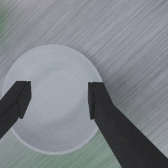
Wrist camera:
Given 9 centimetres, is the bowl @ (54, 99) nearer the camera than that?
No
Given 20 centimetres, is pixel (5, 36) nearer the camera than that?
No
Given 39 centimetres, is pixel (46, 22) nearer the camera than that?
Yes
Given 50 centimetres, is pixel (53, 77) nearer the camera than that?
Yes
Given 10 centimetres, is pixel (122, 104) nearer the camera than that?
No
